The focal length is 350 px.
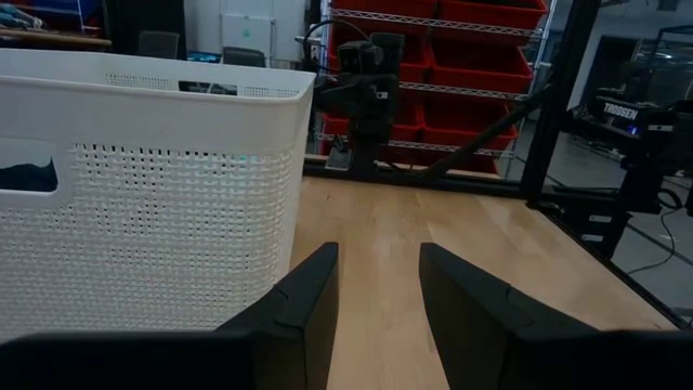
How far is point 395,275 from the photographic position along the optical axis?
0.415 meters

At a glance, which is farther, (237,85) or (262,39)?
(262,39)

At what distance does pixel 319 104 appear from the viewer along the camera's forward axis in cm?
57.0

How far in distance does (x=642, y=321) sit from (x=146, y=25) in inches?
180.10

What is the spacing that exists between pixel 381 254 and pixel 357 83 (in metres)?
0.268

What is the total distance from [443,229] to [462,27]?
157.7cm

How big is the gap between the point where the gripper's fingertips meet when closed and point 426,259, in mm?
16

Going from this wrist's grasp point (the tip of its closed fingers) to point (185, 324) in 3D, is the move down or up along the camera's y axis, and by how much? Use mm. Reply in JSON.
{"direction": "down", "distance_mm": 49}

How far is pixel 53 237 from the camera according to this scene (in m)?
0.164

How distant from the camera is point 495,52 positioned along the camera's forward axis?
187.7cm

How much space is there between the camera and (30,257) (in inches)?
6.59

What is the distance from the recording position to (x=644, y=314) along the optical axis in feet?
1.296

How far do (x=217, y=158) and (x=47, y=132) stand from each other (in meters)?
0.067

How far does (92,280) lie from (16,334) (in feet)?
0.182

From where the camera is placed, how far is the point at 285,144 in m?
0.162

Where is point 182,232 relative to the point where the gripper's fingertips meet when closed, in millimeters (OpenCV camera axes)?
(-89, -3, 56)

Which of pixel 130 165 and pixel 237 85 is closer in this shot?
pixel 130 165

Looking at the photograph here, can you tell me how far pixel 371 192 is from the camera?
0.676 metres

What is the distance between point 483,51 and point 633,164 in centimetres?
136.5

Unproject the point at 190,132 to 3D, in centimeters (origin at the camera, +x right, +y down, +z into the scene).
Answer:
(-6.6, -2.7, 14.6)

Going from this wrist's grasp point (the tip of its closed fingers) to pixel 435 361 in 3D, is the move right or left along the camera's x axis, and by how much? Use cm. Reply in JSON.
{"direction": "right", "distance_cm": 6.4}

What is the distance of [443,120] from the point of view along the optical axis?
6.279 feet

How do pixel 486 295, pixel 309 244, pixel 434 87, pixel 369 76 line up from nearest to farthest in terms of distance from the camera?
pixel 486 295
pixel 309 244
pixel 369 76
pixel 434 87

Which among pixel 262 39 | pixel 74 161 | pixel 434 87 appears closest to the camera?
pixel 74 161

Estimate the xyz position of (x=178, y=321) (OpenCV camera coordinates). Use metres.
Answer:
(-0.092, 0.066, 0.187)

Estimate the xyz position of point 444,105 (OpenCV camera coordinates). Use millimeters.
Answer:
(513, -501, 1890)

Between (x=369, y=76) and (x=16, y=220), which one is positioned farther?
(x=369, y=76)
